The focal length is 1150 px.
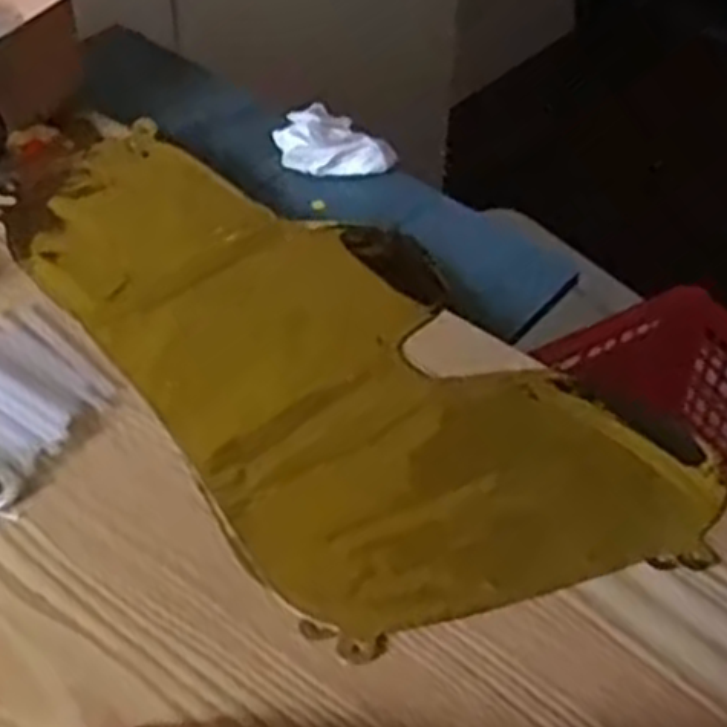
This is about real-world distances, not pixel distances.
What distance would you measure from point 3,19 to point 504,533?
456 millimetres

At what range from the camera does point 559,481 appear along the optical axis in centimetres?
52.6

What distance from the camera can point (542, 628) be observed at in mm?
492

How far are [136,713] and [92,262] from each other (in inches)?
10.60

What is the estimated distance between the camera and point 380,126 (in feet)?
5.570

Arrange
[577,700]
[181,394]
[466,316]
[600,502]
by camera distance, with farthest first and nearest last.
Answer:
[466,316], [181,394], [600,502], [577,700]

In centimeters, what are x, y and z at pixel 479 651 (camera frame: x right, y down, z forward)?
(4.9, 12.0, 48.4)

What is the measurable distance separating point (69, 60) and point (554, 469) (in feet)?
1.357

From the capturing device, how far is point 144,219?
66.8 centimetres

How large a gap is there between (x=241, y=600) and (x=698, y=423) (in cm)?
63.9

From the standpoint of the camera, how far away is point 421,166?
1.716 meters

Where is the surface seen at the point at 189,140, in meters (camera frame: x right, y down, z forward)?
(-0.111, -0.142, 0.732)

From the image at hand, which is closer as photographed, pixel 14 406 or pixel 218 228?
pixel 14 406

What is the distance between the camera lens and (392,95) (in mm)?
1664

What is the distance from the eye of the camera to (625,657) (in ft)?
1.588

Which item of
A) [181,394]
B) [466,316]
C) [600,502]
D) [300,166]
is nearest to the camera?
[600,502]

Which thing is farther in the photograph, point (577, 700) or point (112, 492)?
point (112, 492)

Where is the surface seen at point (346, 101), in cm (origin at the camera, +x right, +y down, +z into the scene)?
(-2.5, -38.6, 168.5)

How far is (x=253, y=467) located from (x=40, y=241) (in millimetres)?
207

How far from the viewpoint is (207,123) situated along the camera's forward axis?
2.418ft

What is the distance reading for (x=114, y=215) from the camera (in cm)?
66.9

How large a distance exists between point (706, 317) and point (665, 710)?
580 millimetres

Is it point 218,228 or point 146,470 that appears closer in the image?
point 146,470
